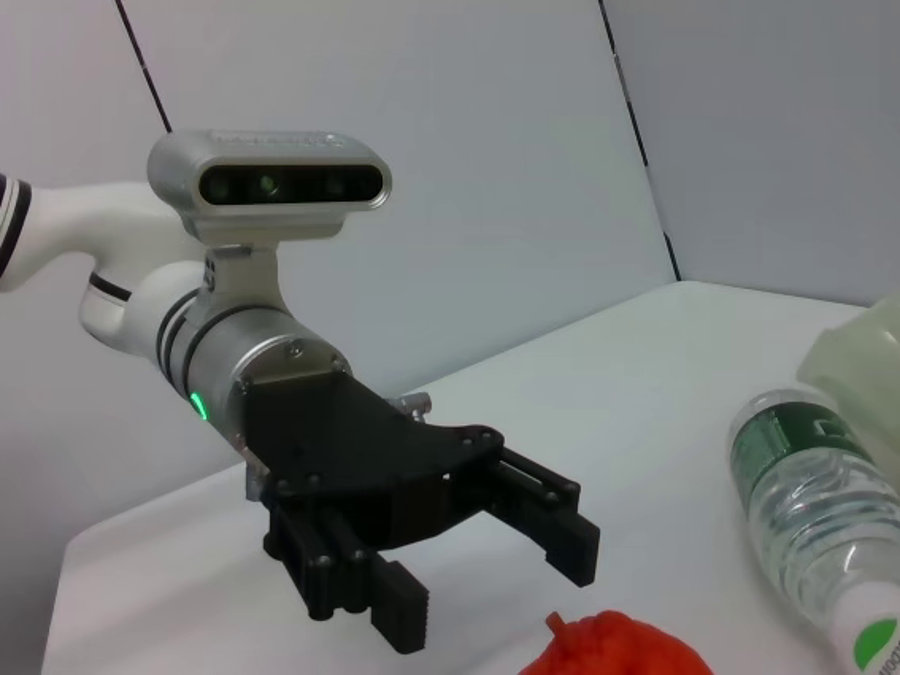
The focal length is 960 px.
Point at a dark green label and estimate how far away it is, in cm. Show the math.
Location: (794, 434)
Edge pixels: (731, 467), (847, 424)
Size in pixels = √((847 - 731)² + (467 - 424)²) = 124 px
Actual size ≈ 5.8 cm
Depth = focal length · actual size / size in pixels = 960 · 5.8 / 124 = 44.9 cm
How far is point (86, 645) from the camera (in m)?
0.565
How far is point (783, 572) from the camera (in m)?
0.369
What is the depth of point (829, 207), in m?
0.716
